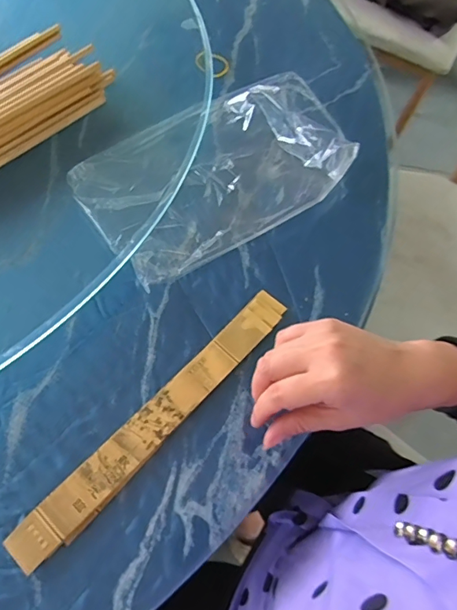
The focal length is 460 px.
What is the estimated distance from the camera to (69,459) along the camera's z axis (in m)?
0.366

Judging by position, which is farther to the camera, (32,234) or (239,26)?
(239,26)

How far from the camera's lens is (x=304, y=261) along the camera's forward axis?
0.475 m

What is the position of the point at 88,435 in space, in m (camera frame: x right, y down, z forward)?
(-0.114, 0.107, 0.376)

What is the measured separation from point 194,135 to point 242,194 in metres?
0.085

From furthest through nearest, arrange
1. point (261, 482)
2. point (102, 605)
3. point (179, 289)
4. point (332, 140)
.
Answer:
1. point (332, 140)
2. point (179, 289)
3. point (261, 482)
4. point (102, 605)

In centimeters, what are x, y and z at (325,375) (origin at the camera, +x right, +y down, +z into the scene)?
(6.3, 4.6, 29.9)

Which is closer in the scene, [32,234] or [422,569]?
[422,569]

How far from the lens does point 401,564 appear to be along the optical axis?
27.1 centimetres

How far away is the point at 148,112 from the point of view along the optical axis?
20.92 inches

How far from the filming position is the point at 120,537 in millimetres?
343

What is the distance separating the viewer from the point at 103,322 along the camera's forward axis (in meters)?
0.422

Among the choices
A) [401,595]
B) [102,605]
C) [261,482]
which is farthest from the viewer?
[261,482]

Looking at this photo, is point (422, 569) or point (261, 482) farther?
point (261, 482)

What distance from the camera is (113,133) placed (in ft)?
1.708

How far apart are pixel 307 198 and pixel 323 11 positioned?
384 millimetres

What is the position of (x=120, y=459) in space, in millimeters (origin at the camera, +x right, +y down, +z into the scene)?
(-84, 121, 360)

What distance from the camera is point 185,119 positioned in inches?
20.23

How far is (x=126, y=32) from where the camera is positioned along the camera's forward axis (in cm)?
60.6

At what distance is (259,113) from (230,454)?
36.3 centimetres

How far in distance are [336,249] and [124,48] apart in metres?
0.386

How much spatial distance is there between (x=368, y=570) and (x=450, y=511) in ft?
0.214

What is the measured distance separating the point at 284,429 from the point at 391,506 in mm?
92
